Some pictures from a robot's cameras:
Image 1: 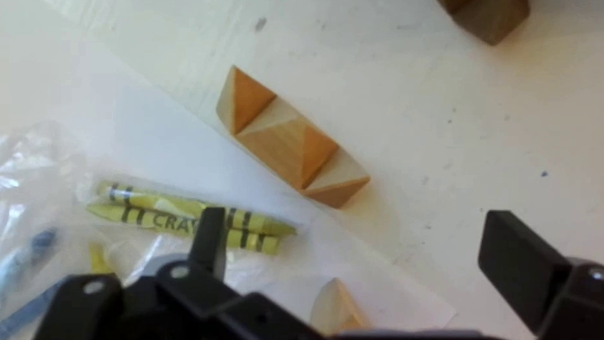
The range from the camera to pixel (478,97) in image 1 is 18.2 cm.
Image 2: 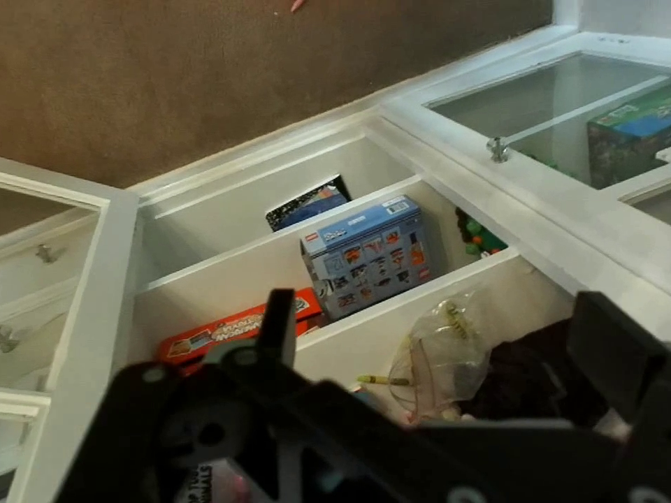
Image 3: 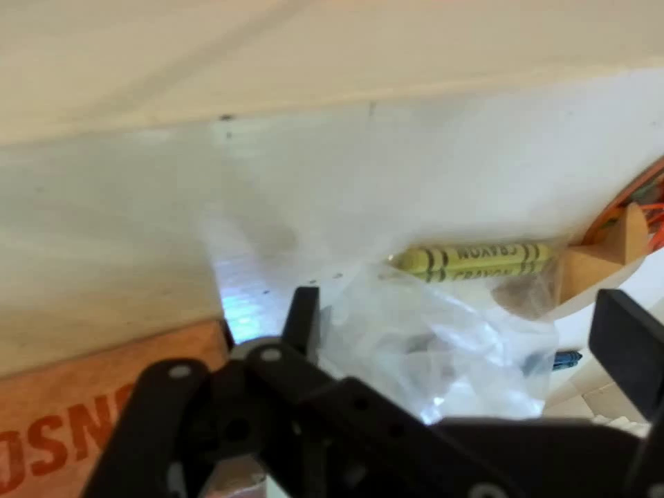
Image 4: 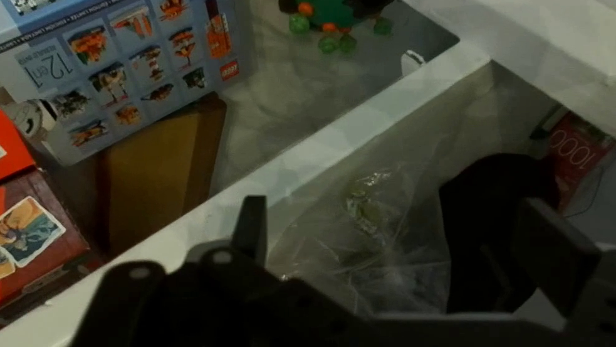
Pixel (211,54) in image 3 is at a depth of 11.0 cm.
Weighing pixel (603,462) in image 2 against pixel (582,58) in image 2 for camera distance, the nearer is pixel (603,462) in image 2.
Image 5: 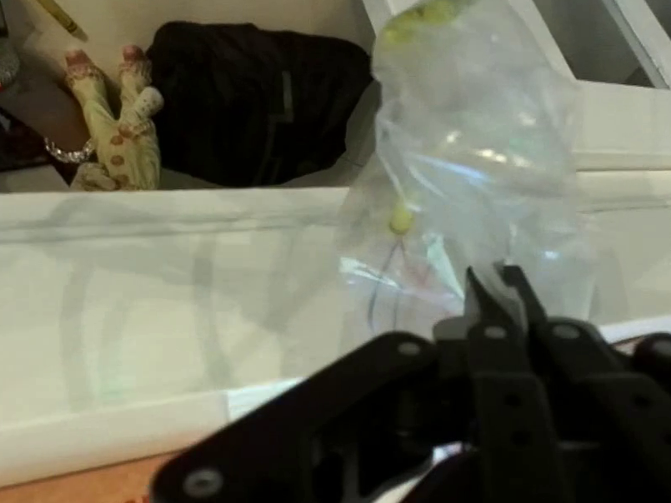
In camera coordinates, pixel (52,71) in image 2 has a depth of 98.4 cm.
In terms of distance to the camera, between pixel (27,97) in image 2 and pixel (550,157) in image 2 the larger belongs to pixel (27,97) in image 2.
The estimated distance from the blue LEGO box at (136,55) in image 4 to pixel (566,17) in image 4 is 29.9 cm.
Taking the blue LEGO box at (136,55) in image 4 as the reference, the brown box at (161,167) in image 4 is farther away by 15.3 cm.
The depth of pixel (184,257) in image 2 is 110.3 cm.
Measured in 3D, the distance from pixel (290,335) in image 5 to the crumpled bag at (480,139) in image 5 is 10.4 cm.
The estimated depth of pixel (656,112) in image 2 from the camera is 79.4 cm.
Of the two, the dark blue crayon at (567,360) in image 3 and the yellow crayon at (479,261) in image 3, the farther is the dark blue crayon.
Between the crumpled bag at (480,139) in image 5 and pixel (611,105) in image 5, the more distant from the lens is pixel (611,105) in image 5.
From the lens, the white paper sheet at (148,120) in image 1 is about 19.7 cm away.
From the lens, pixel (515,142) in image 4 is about 41.6 cm away.
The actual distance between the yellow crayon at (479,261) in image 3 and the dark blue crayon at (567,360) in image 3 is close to 25.2 cm.
